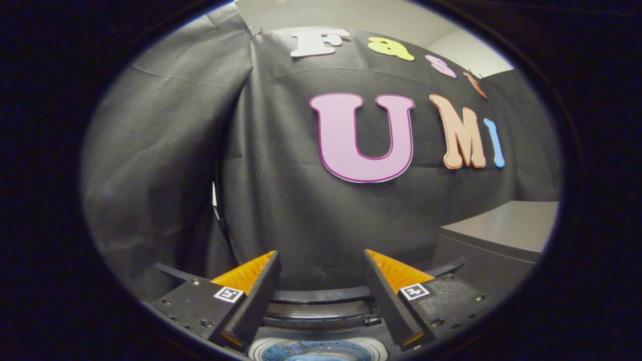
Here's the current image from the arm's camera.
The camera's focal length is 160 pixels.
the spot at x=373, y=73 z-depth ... 0.338 meters
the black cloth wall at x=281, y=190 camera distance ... 0.354 meters
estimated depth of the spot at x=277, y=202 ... 0.354 meters
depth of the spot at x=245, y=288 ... 0.073 meters
